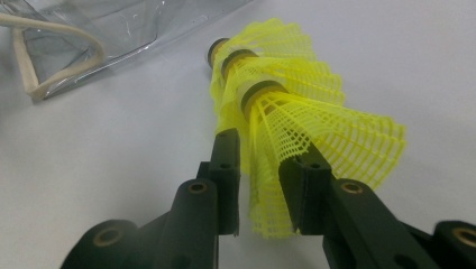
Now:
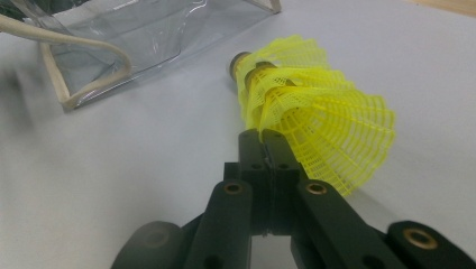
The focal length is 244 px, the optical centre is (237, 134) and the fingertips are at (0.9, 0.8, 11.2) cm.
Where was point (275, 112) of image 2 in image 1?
[251, 108]
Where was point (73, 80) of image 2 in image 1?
[45, 66]
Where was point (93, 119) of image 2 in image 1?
[63, 110]
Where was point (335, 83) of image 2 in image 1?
[320, 76]
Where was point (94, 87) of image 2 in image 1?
[65, 76]
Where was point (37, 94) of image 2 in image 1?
[5, 83]
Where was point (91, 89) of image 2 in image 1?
[61, 77]
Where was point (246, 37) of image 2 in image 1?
[231, 20]
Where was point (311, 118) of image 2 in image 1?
[293, 116]
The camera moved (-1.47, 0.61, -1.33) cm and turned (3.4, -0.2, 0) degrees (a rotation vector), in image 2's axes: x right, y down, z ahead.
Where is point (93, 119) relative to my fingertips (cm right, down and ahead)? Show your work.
Same point in image 1: (63, 110)
Lens distortion: small
With the camera's turn undone = (63, 110) rotated by (-3.4, 0.2, 0) degrees = (65, 125)
Shift in x = 65 − 93 = -28 px
Pixels from centre = 65 − 237 = -172 px
Depth = (focal length × move right − pixels from centre × move ahead) ÷ shift = (244 × (-1.47) − (-172) × (-1.33)) ÷ (-28) = (-358.68 − 228.76) ÷ (-28) = -587.44 ÷ (-28) = 21.0 cm
Right of the camera = (x − centre x) × depth ÷ focal length = (93 − 237) × 21.0 ÷ 244 = -12.4 cm
Down from the camera = (y − centre y) × depth ÷ focal length = (119 − 134) × 21.0 ÷ 244 = -1.3 cm
From the fingertips = (right, down, depth) − fingertips = (-12.4, -1.3, 21.0) − (0.9, 0.8, 11.2) = (-13.3, -2.1, 9.8) cm
Between the fingers? no
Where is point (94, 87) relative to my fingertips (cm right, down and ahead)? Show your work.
Same point in image 1: (65, 76)
Lens distortion: small
With the camera's turn undone = (65, 76) rotated by (-3.4, 0.2, 0) degrees = (68, 91)
Shift in x = 68 − 94 = -26 px
Pixels from centre = 68 − 237 = -169 px
Depth = (focal length × move right − pixels from centre × move ahead) ÷ shift = (244 × (-1.47) − (-169) × (-1.33)) ÷ (-26) = (-358.68 − 224.77) ÷ (-26) = -583.45 ÷ (-26) = 22.4 cm
Right of the camera = (x − centre x) × depth ÷ focal length = (94 − 237) × 22.4 ÷ 244 = -13.1 cm
Down from the camera = (y − centre y) × depth ÷ focal length = (87 − 134) × 22.4 ÷ 244 = -4.3 cm
From the fingertips = (right, down, depth) − fingertips = (-13.1, -4.3, 22.4) − (0.9, 0.8, 11.2) = (-14.0, -5.1, 11.2) cm
Between the fingers? no
